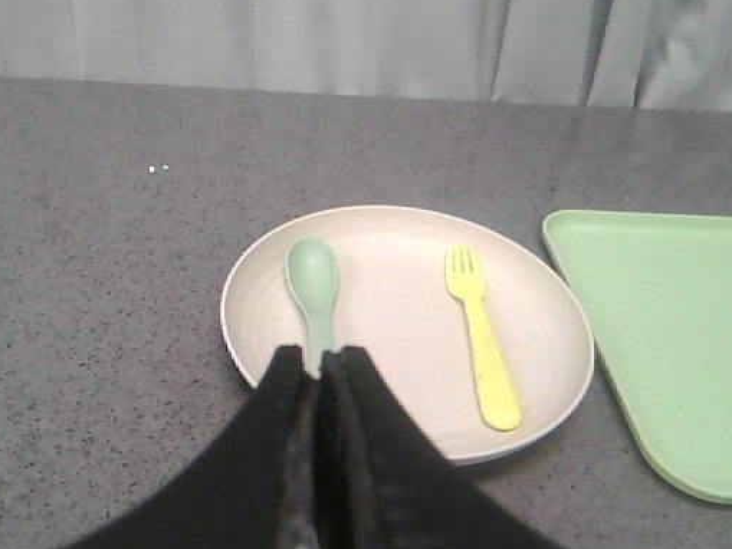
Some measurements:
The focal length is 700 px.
Estimate the camera's range to the point at (355, 12). Report lengths in cm. A rough figure will do. Spell it out.
Answer: Seventy-one centimetres
Depth of the point at (118, 142) from the viewer? Report lengths in cm. A rough figure will do. Spell it out.
Answer: Sixty-three centimetres
What distance is the point at (537, 165) from the camera at? Report lengths in cm. A rough figure will do. Spell it out.
Answer: Sixty-seven centimetres
Measure how far the point at (309, 380) and the point at (545, 349) are from each other. Report lengths in cm. A rough figure will do. Spell it out.
Answer: Thirty-six centimetres
quick check: the point at (505, 500) or the point at (545, 349) closer to cam?
Answer: The point at (505, 500)
